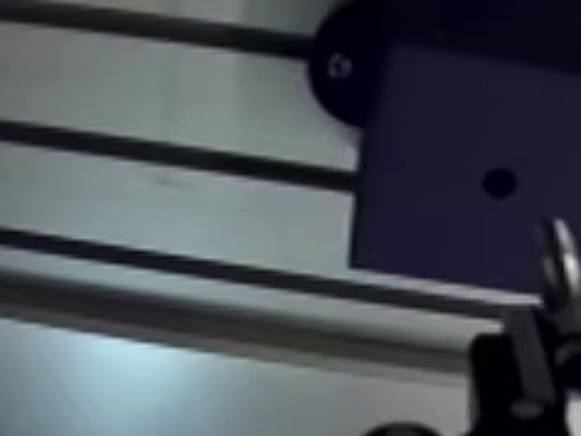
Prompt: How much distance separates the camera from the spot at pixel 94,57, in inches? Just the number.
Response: 12.9

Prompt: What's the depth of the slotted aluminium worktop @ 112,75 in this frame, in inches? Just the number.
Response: 13.1

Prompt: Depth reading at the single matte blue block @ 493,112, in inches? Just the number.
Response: 9.8

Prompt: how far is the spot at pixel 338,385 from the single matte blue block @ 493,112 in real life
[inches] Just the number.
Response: 6.9

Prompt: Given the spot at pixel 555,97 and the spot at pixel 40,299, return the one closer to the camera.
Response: spot at pixel 555,97

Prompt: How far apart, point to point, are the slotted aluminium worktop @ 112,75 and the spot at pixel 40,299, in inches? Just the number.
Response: 4.3

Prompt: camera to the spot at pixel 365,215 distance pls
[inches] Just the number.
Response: 10.7

